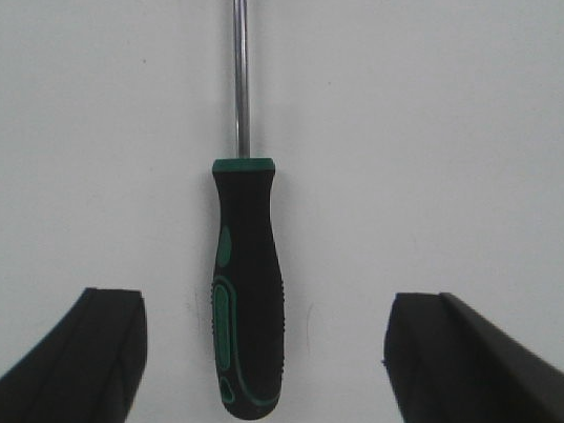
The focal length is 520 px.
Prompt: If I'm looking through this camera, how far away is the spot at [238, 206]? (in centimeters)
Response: 21 centimeters

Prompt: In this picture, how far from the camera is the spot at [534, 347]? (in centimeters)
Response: 25 centimeters

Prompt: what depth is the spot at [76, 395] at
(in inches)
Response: 3 inches

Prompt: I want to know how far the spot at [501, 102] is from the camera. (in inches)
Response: 9 inches

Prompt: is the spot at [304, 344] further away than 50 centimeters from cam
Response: no

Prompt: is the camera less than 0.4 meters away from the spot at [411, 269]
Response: yes

